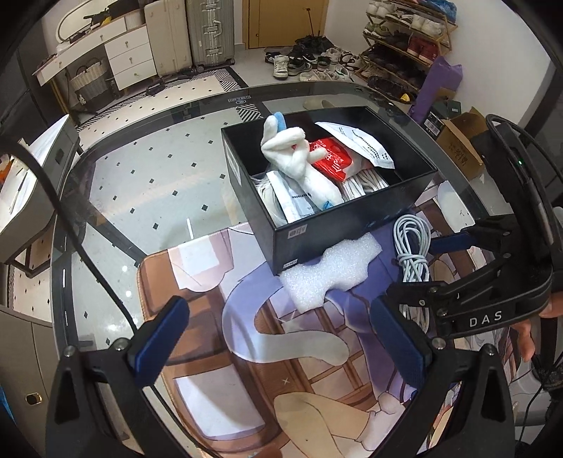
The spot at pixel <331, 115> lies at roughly 8.1 inches from the camera.
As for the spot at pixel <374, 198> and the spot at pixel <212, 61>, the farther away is the spot at pixel <212, 61>.
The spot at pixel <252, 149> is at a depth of 7.8 inches.
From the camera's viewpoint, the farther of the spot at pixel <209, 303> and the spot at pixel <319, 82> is the spot at pixel <319, 82>.
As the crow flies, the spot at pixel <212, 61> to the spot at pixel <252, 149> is 67.6 inches.
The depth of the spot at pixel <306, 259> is 7.0 inches.
